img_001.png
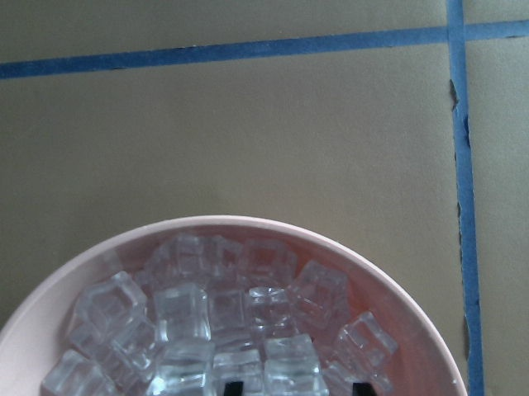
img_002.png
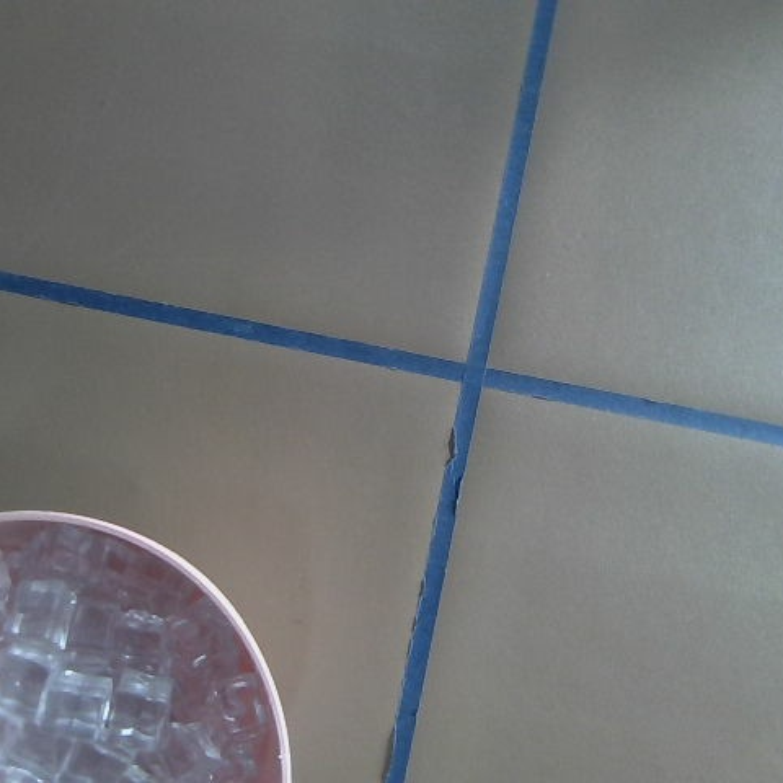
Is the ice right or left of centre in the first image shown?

left

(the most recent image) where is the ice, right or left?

left

